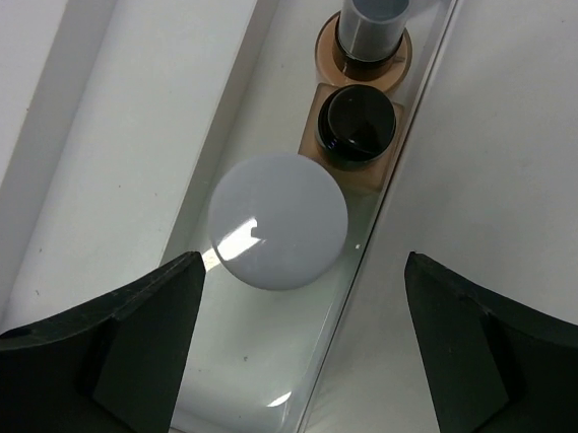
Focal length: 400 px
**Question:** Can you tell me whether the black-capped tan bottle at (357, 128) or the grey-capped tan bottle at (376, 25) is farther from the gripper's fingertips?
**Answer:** The grey-capped tan bottle

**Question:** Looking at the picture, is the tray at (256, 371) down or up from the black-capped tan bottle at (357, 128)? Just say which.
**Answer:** Down

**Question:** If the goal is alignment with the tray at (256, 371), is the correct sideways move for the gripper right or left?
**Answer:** Left

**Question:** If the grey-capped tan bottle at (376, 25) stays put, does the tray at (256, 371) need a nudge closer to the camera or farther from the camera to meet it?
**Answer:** Closer

